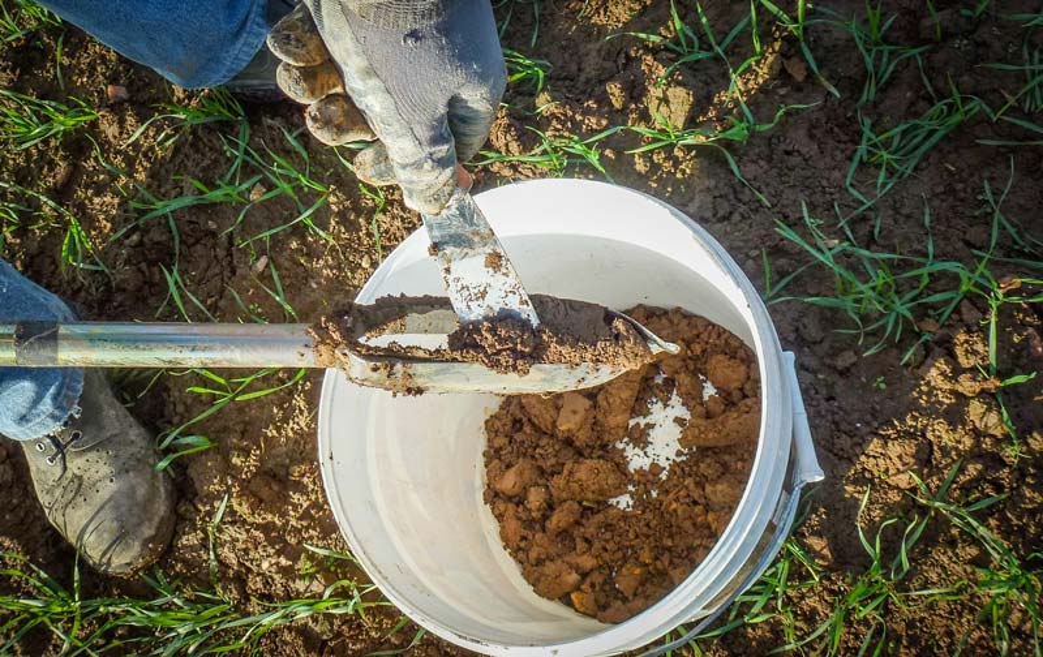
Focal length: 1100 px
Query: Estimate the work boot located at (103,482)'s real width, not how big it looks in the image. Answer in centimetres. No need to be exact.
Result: 10
